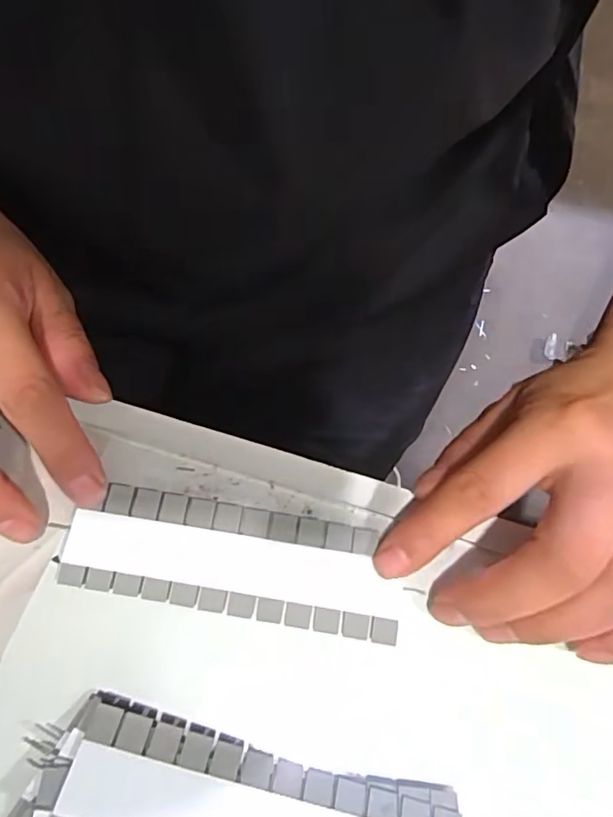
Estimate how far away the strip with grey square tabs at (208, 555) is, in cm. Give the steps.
Endpoints: (62, 552), (396, 614)
Physical size ≈ 12.7 cm
Size in pixels = √((396 − 62)² + (614 − 552)²) = 340 px
Focal length ≈ 550 px
Depth = focal length × physical size ÷ size in pixels = 550 × 12.7 ÷ 340 = 20.5 cm
